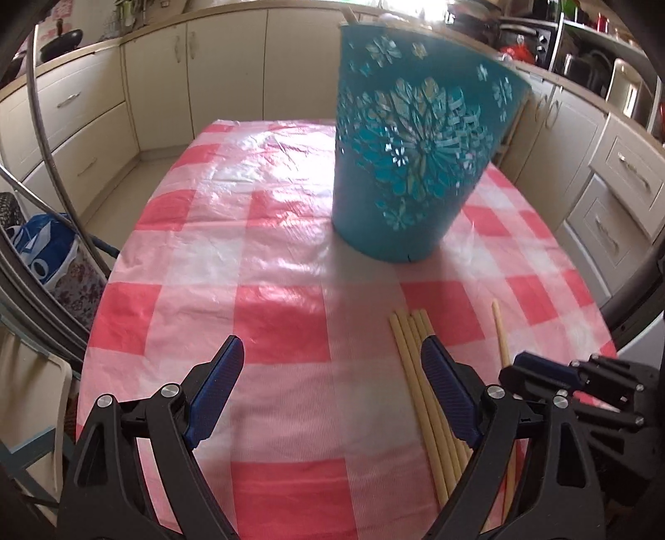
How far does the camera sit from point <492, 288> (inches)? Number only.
7.5
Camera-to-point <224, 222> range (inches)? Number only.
7.8
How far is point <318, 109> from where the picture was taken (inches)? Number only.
38.9
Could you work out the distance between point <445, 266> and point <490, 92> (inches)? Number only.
5.7
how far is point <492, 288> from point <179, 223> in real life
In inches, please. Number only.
10.9
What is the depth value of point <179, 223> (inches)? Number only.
7.5
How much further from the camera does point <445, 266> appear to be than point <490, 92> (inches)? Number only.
4.6
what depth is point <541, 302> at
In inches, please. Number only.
7.2
